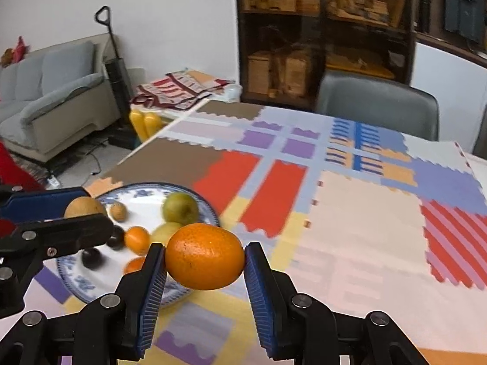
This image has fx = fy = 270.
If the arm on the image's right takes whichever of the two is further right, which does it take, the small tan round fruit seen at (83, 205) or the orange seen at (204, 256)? The orange.
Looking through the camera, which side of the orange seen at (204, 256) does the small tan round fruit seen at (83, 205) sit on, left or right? Left.
